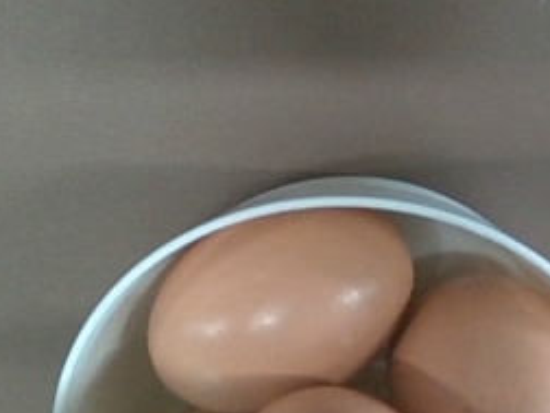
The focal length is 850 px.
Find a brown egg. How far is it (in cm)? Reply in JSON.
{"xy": [280, 302], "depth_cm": 16.5}
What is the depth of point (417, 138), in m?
0.19
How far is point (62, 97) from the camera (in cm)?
18.7
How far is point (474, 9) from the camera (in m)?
0.18
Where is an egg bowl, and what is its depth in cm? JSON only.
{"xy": [116, 409], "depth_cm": 18.5}
